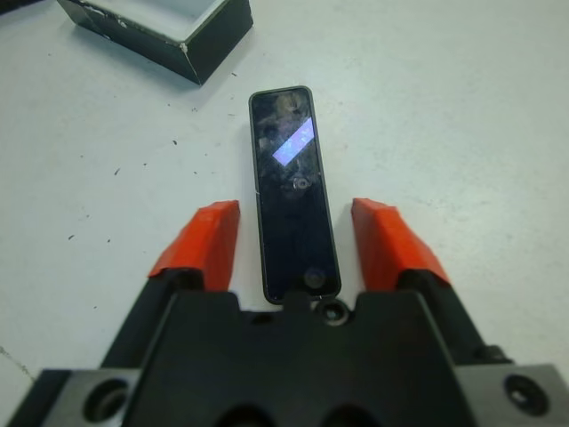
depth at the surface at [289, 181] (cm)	10.0
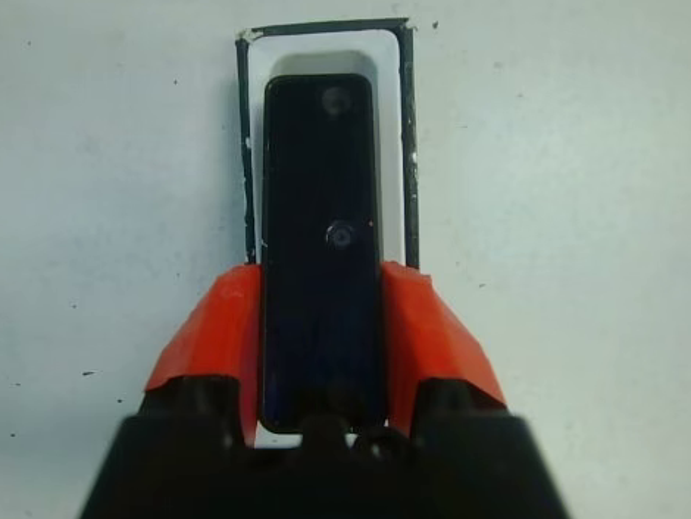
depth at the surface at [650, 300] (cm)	14.4
